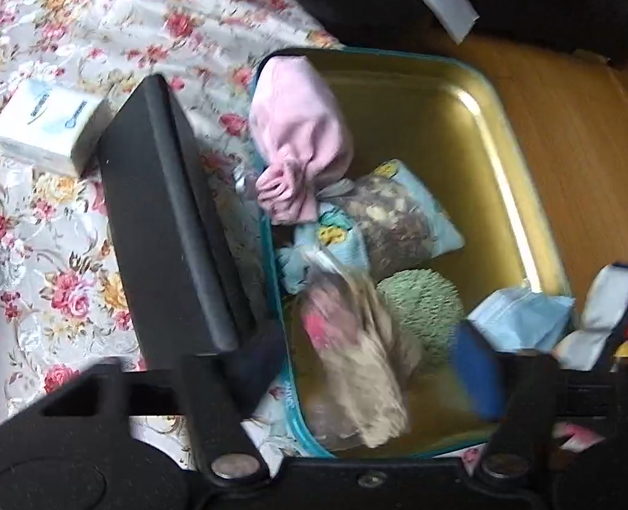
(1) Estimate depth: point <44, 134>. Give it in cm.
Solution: 24.7 cm
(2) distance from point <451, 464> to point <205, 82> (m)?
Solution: 0.327 m
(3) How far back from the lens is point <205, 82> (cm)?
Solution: 32.7 cm
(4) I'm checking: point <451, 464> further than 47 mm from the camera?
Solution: yes
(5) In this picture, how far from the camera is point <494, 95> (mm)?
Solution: 358 mm
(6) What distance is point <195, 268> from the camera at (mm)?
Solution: 202 mm
